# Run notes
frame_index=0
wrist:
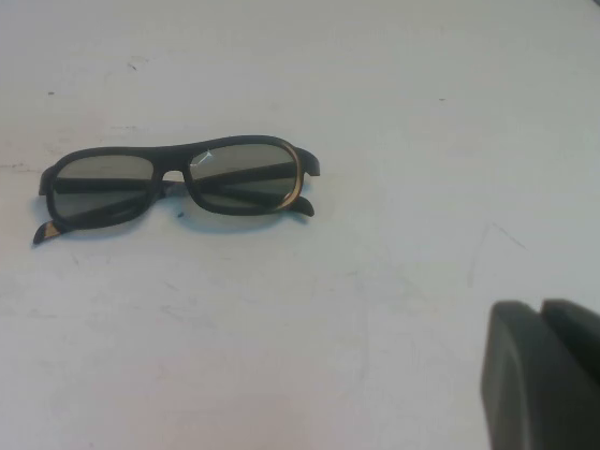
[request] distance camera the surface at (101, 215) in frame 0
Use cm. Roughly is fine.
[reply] 35 cm
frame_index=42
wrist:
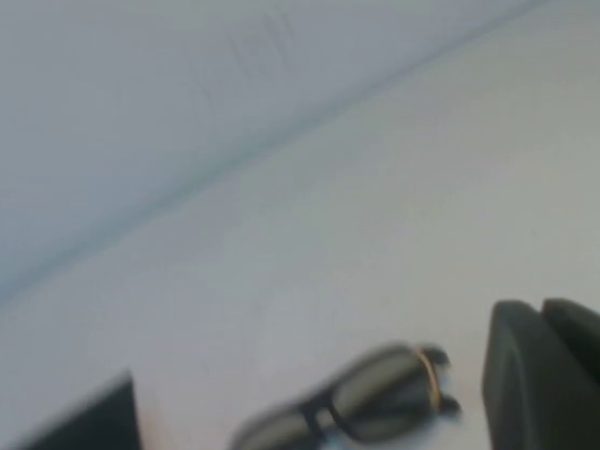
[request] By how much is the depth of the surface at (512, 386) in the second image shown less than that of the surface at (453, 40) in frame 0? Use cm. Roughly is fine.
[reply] 39 cm
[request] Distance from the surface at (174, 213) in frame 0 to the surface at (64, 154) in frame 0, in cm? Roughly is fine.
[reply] 10 cm
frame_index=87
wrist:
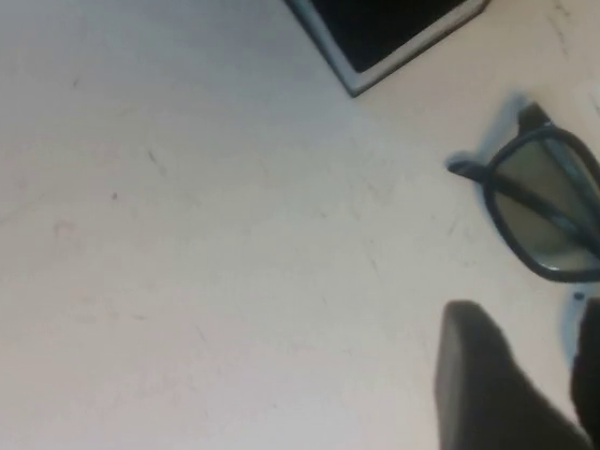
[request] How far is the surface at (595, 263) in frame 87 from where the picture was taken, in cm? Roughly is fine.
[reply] 28 cm
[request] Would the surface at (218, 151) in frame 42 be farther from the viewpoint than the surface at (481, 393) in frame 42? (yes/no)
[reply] Yes
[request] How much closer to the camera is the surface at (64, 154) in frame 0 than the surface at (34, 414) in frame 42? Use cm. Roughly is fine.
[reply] 14 cm
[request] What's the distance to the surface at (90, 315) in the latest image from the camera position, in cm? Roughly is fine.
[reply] 29 cm
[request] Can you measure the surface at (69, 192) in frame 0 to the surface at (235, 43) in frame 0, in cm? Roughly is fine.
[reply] 21 cm
